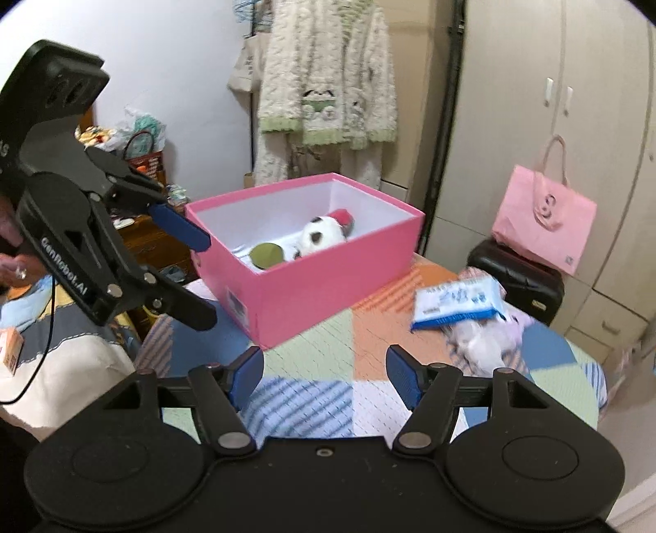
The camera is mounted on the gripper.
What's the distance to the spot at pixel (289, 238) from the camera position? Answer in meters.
0.54

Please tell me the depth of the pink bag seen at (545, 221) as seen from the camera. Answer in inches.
29

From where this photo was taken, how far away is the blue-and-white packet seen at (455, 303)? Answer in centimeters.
36

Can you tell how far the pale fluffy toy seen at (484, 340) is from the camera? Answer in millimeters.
324

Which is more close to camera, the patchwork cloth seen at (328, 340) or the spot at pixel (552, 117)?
patchwork cloth seen at (328, 340)

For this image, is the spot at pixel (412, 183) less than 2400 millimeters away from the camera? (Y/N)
Y

